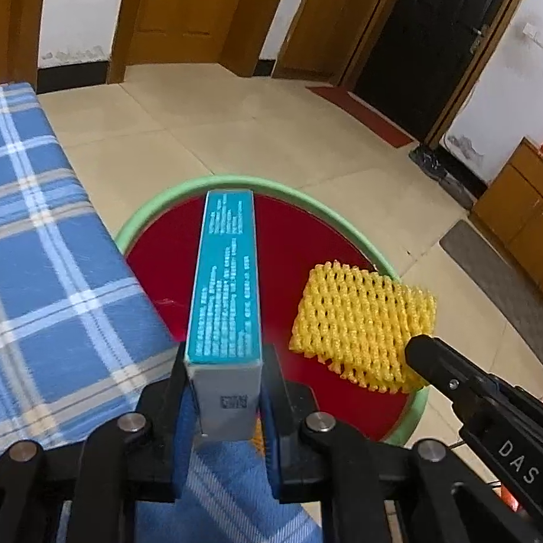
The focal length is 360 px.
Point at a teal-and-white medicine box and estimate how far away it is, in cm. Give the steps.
Location: (226, 282)
Edge pixels: (189, 315), (260, 315)
Apparent size = 260 - 189 = 71 px
Physical size: about 1.9 cm
Distance from the camera = focal length * physical size / apparent size = 360 * 1.9 / 71 = 9.6 cm
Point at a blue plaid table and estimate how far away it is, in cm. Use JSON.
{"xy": [2, 247], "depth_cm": 17.7}
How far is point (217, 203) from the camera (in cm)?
13.6
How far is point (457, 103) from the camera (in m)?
1.930
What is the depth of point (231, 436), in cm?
11.1
